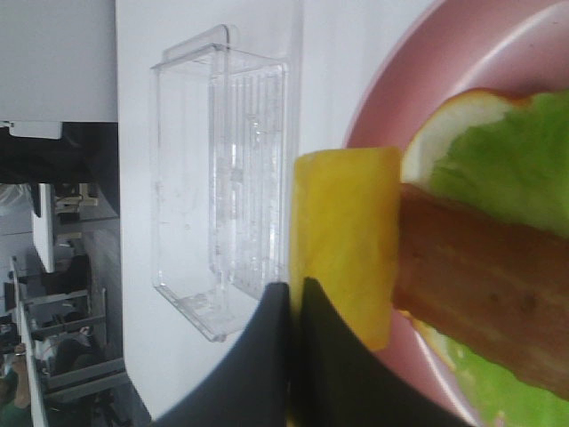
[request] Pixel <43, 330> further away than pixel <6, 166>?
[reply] Yep.
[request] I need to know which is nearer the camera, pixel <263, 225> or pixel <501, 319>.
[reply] Pixel <501, 319>.
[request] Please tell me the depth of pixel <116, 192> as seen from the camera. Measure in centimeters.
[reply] 116.7 centimeters.
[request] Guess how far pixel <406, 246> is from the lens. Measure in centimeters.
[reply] 17.0 centimeters.
